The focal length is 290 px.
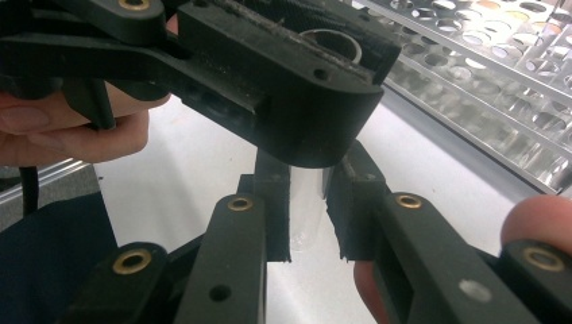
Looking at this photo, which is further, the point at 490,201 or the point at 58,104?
the point at 490,201

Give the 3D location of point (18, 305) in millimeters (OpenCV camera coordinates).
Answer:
(-200, 108, 219)

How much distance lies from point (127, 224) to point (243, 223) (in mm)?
186

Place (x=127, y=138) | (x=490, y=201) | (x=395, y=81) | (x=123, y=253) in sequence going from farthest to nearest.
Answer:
(x=395, y=81), (x=490, y=201), (x=127, y=138), (x=123, y=253)

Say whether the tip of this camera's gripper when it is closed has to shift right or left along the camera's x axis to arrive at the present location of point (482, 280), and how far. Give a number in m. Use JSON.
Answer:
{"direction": "right", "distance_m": 0.024}

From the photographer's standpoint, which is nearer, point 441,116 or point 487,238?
point 487,238

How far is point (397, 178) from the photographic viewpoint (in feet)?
0.740

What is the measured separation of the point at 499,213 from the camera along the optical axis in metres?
0.202

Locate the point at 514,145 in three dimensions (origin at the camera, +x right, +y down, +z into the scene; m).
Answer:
(0.166, -0.012, 0.211)

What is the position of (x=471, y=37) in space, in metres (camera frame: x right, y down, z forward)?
(0.135, -0.090, 0.211)

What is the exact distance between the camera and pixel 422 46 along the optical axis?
0.244m

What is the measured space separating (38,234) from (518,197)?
39.1 cm

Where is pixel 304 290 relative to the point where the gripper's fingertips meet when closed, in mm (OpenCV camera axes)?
(3, 72, 67)

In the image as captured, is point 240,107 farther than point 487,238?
No

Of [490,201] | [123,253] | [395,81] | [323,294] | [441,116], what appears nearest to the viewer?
[123,253]

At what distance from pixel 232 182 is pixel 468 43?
200 mm

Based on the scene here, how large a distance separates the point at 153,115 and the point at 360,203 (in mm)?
265

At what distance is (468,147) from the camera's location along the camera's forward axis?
24.0cm

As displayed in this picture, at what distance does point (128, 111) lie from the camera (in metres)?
0.119

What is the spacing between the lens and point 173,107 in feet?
0.960

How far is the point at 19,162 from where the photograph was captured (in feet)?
0.457

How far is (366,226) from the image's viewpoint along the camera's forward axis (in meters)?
0.079

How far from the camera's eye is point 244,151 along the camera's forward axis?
252 mm

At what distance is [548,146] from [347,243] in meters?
0.190

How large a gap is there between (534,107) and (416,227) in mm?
196

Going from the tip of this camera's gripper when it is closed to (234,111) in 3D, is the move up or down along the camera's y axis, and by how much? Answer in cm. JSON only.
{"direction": "up", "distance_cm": 1.7}

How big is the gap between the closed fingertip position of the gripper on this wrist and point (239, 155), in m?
0.145
